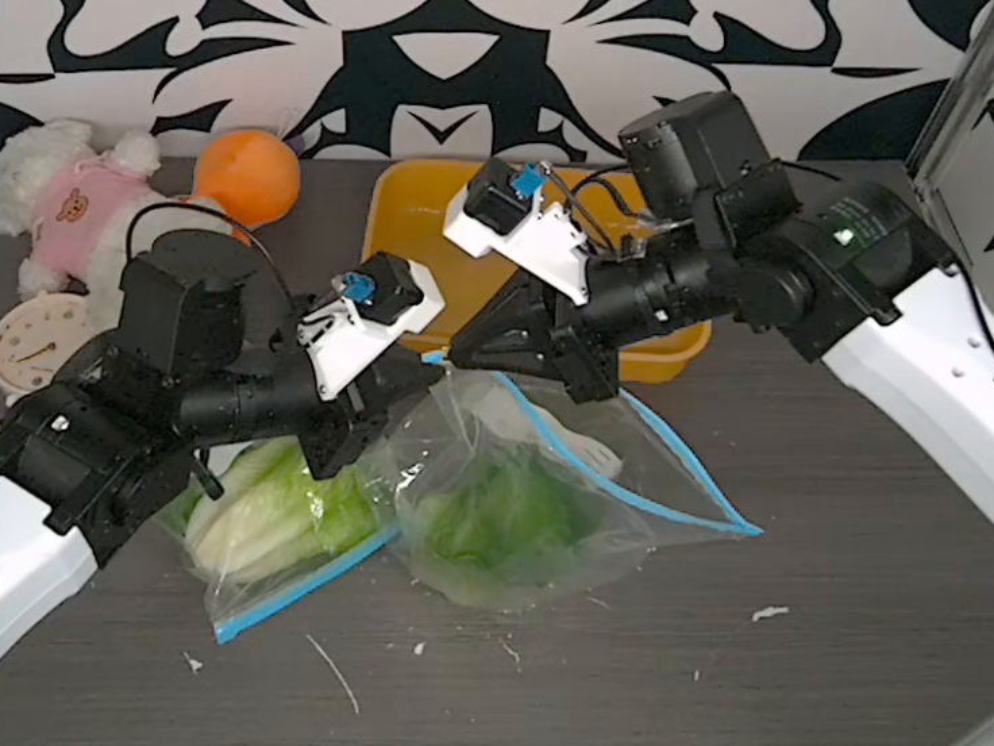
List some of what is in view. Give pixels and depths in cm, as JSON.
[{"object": "orange plush toy", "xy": [251, 175], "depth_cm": 112.2}]
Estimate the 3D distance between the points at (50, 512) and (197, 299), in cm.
12.3
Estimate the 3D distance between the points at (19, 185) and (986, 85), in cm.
107.9
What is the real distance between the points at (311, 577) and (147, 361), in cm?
37.3
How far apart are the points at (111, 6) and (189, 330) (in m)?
0.688
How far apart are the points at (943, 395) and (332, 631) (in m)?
0.570
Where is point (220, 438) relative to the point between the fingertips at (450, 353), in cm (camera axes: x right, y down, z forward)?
-13.4, 4.2, -8.2
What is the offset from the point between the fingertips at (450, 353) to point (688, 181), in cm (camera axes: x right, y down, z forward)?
12.2, -10.1, -11.1
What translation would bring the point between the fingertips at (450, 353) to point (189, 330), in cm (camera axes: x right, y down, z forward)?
-14.1, -2.2, -13.5
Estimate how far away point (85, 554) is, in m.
0.492
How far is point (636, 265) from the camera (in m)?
0.583
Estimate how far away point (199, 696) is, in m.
0.856
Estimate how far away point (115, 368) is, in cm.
54.1
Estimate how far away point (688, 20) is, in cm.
113.7
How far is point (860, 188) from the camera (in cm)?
51.2
